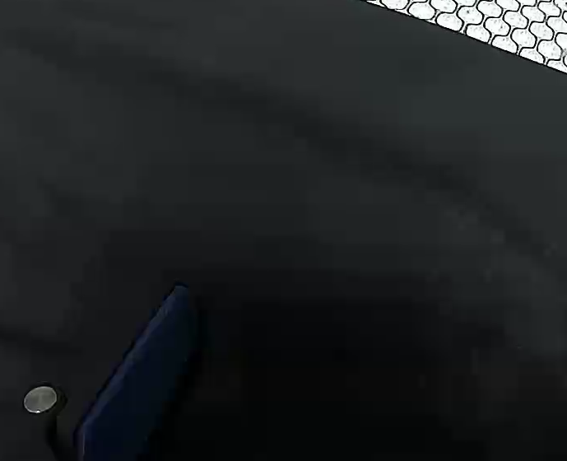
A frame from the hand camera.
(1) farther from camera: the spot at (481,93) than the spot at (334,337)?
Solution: yep
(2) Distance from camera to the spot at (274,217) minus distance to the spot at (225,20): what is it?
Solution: about -3.0 cm
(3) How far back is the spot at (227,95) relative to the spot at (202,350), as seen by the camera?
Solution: about 3.0 cm
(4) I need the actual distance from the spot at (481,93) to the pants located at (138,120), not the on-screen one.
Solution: about 11.2 cm
